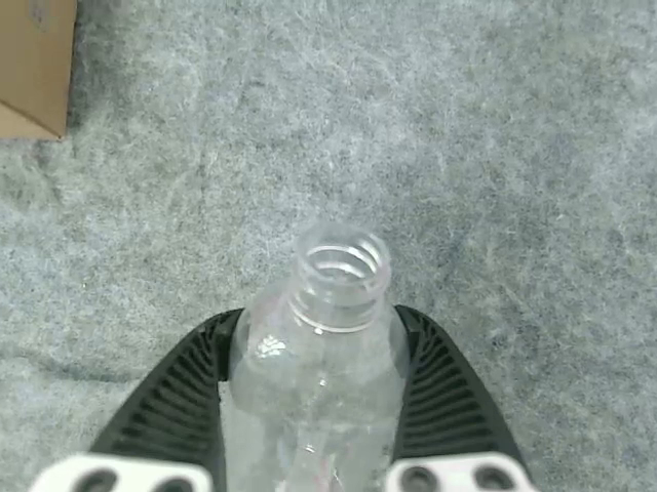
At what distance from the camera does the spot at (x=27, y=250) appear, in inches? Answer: 7.2 inches
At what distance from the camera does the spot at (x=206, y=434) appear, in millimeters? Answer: 89 millimeters
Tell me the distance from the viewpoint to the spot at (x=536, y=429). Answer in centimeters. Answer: 17.8 centimeters
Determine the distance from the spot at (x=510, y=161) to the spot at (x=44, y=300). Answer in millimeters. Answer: 192 millimeters
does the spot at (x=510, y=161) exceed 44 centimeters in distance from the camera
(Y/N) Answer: N
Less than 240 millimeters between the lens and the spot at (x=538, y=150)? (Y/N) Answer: Y
